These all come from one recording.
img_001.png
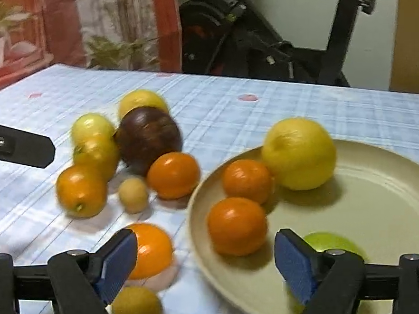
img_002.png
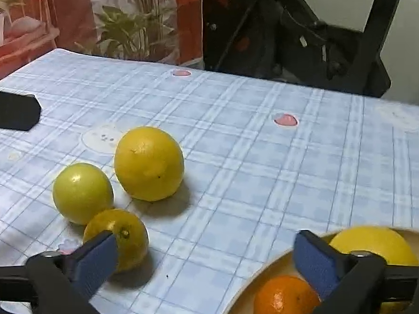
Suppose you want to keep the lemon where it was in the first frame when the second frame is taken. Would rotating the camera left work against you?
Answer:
no
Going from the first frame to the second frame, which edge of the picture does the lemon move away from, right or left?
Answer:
right
